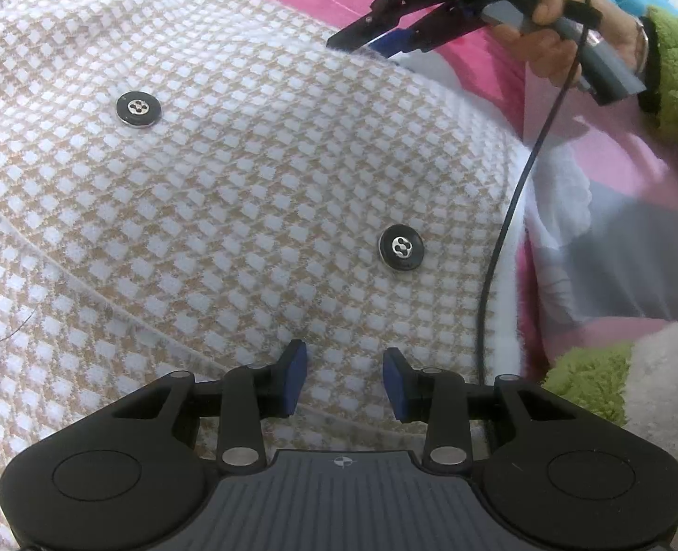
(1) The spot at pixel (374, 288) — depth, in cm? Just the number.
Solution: 16.8
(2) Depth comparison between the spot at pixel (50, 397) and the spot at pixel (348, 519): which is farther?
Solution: spot at pixel (50, 397)
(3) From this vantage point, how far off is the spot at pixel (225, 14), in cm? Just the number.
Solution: 19.4
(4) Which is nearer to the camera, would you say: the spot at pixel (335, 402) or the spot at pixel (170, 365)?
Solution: spot at pixel (170, 365)
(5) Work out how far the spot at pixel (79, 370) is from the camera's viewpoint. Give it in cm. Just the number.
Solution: 10.4
